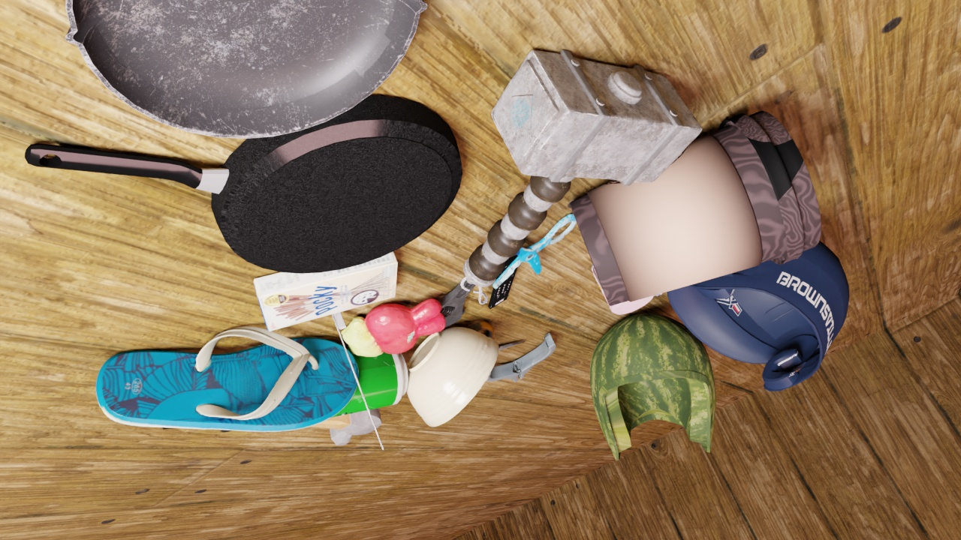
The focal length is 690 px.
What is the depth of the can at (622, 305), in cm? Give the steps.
Edges: (590, 268), (652, 298)
Actual size parallel to the image plane ≈ 9.9 cm
Size in the image = √((652 − 590)² + (298 − 268)²) = 69 px
Depth = focal length × actual size ÷ size in the image = 690 × 9.9 ÷ 69 = 99.0 cm
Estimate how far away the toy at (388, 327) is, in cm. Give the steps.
Edges: (342, 333), (445, 323)
Actual size parallel to the image plane ≈ 13.2 cm
Size in the image = √((445 − 342)² + (333 − 323)²) = 103 px
Depth = focal length × actual size ÷ size in the image = 690 × 13.2 ÷ 103 = 88.4 cm
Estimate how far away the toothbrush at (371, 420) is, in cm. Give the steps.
Edges: (339, 312), (356, 434)
Actual size parallel to the image plane ≈ 14.1 cm
Size in the image = √((356 − 339)² + (434 − 312)²) = 123 px
Depth = focal length × actual size ÷ size in the image = 690 × 14.1 ÷ 123 = 79.1 cm
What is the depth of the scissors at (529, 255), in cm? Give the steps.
Edges: (493, 287), (573, 215)
Actual size parallel to the image plane ≈ 13.1 cm
Size in the image = √((573 − 493)² + (287 − 215)²) = 108 px
Depth = focal length × actual size ÷ size in the image = 690 × 13.1 ÷ 108 = 83.7 cm
